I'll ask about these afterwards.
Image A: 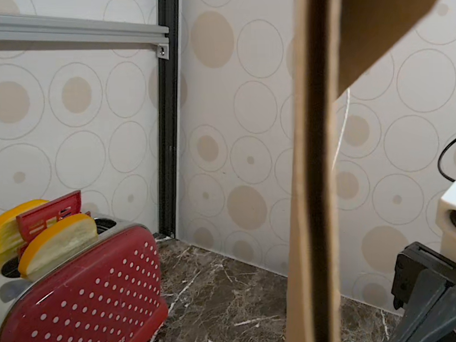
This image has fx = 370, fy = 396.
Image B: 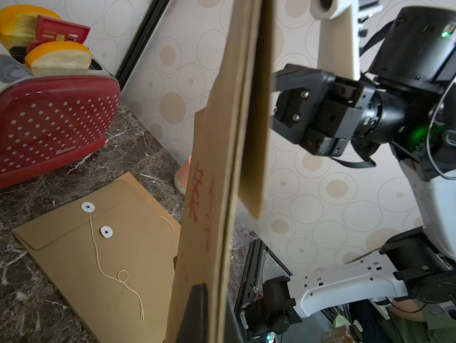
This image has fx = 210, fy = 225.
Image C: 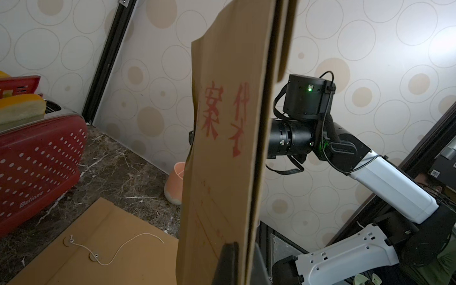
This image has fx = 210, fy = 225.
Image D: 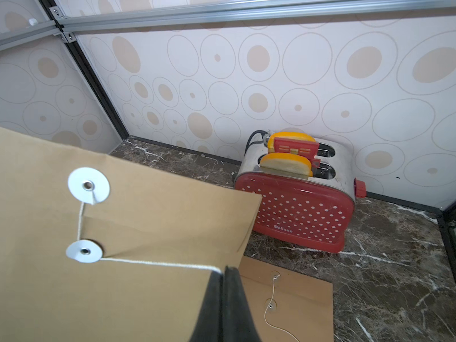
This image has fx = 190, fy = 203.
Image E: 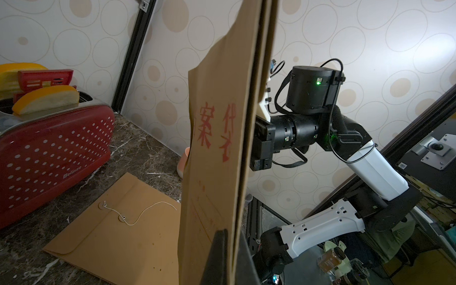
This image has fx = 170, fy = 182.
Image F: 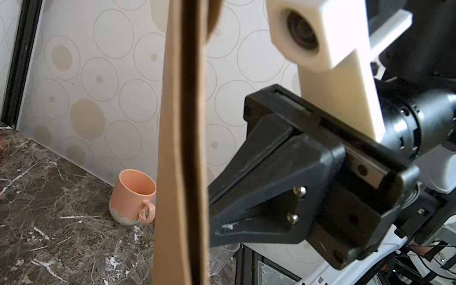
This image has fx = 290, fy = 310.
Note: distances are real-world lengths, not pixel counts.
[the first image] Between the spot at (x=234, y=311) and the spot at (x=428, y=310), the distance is 0.517 m.
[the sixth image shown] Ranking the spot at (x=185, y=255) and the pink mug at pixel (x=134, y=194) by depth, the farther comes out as the pink mug at pixel (x=134, y=194).
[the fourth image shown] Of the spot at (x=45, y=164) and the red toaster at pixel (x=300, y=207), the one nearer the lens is the spot at (x=45, y=164).
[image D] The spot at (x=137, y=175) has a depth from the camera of 0.122 m.
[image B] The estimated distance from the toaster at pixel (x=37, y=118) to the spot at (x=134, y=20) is 0.500 m.
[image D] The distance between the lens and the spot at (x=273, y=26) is 0.416 m.
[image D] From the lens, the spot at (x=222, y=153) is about 0.750 m away.
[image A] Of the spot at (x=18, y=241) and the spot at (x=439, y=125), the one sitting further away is the spot at (x=439, y=125).
